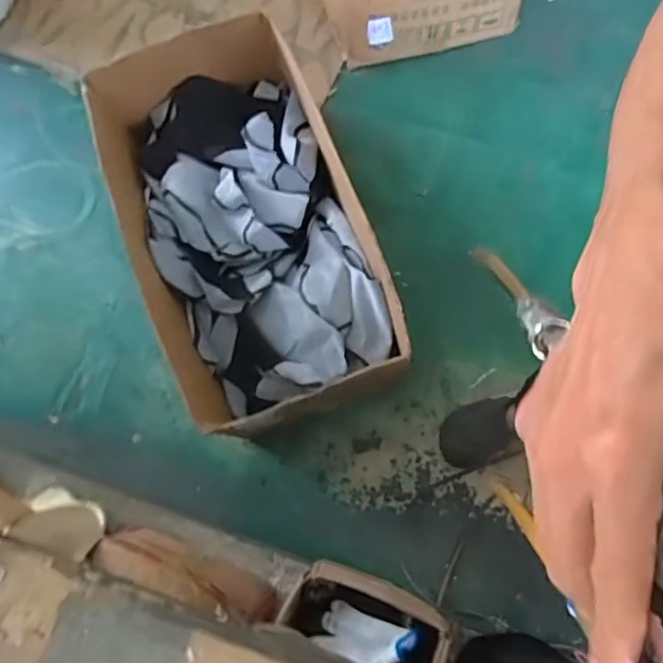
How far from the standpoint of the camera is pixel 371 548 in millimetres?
1312

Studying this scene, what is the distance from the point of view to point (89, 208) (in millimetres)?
1605

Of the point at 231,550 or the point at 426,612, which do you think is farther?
the point at 231,550

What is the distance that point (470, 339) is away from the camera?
1.413 meters

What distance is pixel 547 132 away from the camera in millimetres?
1601

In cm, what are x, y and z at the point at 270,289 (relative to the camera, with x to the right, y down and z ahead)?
(-12.9, -9.2, 133.6)

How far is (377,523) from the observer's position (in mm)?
1335

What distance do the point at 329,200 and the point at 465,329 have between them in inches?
17.53

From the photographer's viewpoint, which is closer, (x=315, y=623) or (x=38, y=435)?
(x=315, y=623)

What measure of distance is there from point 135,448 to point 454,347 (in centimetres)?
78.8

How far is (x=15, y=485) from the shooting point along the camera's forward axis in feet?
4.452

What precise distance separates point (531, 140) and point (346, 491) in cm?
103.8

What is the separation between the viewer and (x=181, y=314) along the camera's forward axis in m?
1.349

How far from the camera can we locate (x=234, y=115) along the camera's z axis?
4.735 feet

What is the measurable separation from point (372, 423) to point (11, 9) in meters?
1.582

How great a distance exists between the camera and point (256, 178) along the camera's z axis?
4.503 ft

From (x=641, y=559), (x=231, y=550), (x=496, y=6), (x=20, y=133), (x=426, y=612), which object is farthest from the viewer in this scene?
(x=20, y=133)

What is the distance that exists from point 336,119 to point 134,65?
19.29 inches

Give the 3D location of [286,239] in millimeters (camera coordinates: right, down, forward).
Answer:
(-96, -205, 1357)

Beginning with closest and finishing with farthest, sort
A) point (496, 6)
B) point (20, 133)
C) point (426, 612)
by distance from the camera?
point (426, 612) → point (496, 6) → point (20, 133)

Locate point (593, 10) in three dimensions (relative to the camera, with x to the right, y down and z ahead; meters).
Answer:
(0.724, -0.883, 1.593)

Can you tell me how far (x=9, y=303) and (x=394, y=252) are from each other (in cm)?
99.4

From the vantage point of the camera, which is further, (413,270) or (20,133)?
(20,133)
